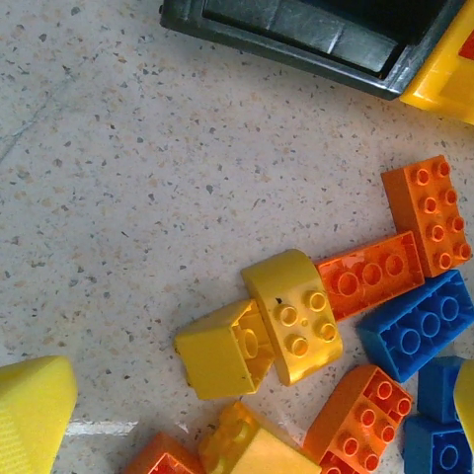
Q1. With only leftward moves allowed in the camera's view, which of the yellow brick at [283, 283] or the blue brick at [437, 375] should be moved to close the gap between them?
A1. The blue brick.

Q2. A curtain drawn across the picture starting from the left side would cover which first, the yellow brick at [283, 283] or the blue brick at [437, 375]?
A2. The yellow brick.

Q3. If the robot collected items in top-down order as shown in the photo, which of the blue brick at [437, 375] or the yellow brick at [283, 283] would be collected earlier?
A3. The yellow brick.

